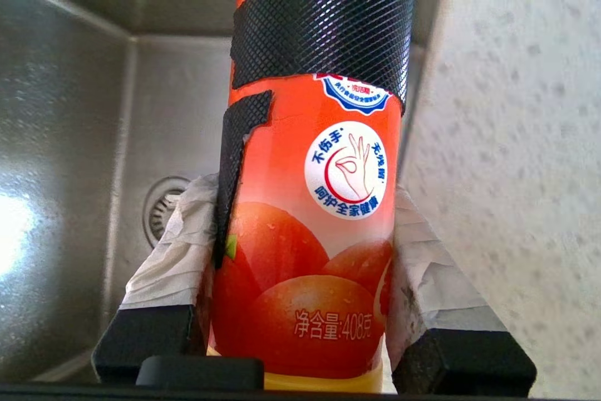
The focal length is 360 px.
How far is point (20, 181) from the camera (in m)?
0.40
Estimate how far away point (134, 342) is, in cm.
7.8
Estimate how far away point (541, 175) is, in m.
0.14
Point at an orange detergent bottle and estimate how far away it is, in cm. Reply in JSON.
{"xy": [301, 279], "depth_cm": 9.6}
